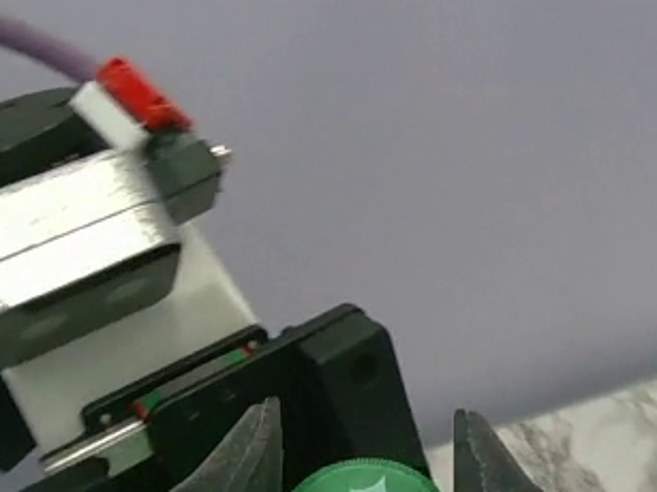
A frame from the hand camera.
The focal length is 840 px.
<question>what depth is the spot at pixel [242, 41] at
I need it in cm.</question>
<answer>About 68.0 cm.</answer>
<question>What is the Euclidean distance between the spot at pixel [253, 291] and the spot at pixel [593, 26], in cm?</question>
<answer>About 38.8 cm.</answer>
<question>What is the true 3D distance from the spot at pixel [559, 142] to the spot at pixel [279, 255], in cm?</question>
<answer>About 28.4 cm.</answer>
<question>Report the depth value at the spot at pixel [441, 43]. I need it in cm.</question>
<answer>About 71.8 cm.</answer>
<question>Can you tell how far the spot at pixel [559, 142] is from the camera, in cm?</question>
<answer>About 78.7 cm.</answer>
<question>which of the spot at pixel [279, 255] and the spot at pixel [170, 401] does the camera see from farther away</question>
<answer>The spot at pixel [279, 255].</answer>
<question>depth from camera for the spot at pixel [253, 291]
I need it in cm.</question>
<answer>About 78.3 cm.</answer>
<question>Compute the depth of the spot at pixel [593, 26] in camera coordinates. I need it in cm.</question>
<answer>About 74.2 cm.</answer>
